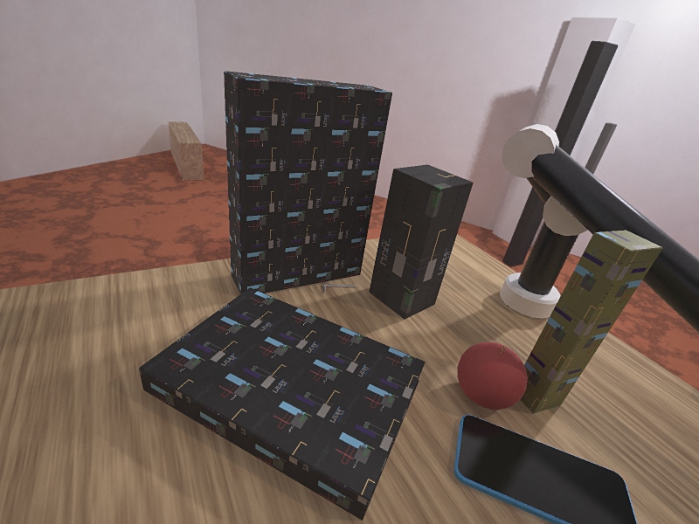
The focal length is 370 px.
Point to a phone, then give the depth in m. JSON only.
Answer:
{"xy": [538, 477], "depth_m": 0.335}

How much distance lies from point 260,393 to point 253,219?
21.6 centimetres

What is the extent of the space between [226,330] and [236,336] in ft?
0.05

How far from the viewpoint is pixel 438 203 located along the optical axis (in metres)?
0.43

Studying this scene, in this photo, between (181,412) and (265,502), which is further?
(181,412)

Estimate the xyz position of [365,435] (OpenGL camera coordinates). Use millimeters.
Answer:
(14, -153, -322)

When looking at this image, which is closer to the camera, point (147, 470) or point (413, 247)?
point (147, 470)

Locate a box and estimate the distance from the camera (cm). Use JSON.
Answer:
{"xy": [300, 177], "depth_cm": 46.3}

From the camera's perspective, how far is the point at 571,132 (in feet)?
7.04

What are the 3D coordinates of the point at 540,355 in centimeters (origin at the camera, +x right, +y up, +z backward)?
(20.4, -9.9, -39.0)

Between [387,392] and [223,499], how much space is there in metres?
0.17

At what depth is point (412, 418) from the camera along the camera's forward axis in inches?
14.96

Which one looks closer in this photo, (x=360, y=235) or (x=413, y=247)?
(x=413, y=247)

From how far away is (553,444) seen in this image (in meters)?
0.38

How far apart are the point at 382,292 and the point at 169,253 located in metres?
1.97

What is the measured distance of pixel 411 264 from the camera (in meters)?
0.48

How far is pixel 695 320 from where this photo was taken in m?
0.35

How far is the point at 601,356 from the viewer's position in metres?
0.51

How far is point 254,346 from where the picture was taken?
395 mm
